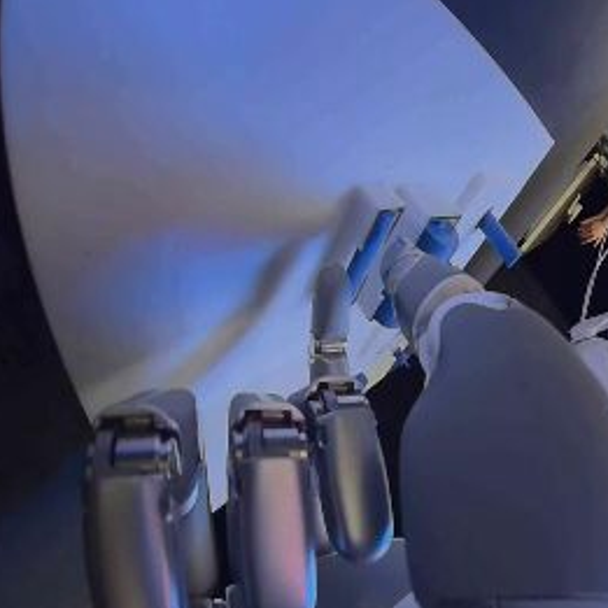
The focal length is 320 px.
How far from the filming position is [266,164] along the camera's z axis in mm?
90

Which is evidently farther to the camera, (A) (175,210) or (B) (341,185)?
(B) (341,185)

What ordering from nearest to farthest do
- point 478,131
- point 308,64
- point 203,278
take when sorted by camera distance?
point 308,64 → point 203,278 → point 478,131

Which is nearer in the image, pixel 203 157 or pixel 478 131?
pixel 203 157

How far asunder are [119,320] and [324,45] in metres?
0.082

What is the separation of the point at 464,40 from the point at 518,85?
0.074 metres

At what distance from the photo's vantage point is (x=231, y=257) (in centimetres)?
10.6

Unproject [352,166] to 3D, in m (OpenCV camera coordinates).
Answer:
(0.016, -0.041, 0.112)

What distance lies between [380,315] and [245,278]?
0.089 metres

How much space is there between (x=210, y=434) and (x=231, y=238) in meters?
0.118

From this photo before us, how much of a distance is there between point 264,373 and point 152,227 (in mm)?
113

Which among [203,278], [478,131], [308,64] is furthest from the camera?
[478,131]

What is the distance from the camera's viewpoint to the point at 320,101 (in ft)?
0.281

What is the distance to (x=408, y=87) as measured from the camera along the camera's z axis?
0.324 feet

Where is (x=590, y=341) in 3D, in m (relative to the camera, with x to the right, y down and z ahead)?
(0.326, 0.024, 0.259)

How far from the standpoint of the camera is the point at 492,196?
0.724 feet

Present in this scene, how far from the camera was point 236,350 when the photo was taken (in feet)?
0.475

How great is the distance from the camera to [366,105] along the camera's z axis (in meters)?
0.096

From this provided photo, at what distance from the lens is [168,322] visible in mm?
104

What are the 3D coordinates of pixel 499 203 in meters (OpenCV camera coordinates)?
(0.169, -0.078, 0.241)

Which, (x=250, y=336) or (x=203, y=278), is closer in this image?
(x=203, y=278)

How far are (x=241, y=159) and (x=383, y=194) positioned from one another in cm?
6.4

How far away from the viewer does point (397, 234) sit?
0.450 feet
